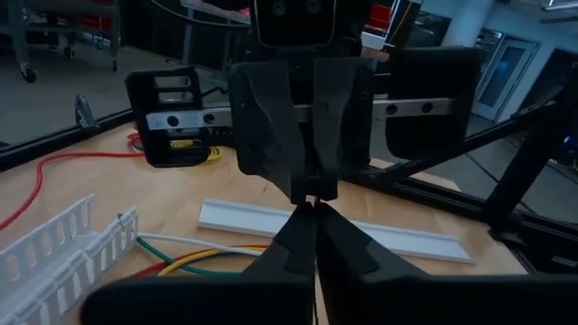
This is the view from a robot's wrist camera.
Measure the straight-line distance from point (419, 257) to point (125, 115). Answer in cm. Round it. About 56 cm
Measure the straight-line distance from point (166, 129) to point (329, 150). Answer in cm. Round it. About 10 cm
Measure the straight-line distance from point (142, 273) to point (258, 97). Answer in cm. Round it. About 22 cm
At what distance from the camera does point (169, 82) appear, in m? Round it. About 0.17 m
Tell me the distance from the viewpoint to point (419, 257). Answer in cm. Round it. About 41 cm
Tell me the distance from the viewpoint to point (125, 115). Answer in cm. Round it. About 55 cm
